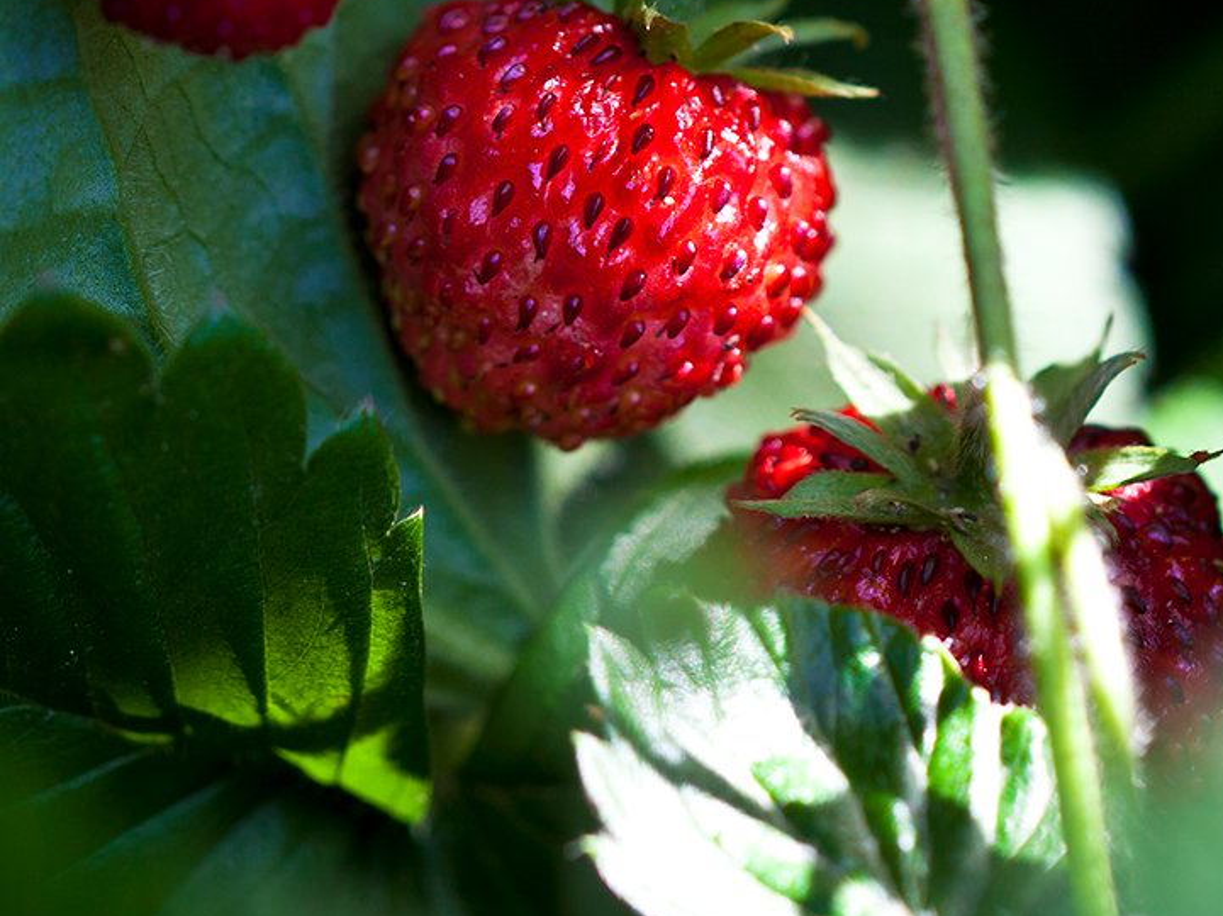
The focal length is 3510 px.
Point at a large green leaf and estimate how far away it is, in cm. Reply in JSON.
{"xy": [813, 793], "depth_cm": 10.0}
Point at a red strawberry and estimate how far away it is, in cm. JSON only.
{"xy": [984, 613], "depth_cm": 10.6}
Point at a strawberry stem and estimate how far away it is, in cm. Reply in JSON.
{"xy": [960, 131], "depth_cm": 10.4}
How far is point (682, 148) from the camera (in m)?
0.11
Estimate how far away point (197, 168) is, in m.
0.11
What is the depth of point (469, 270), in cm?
11.3
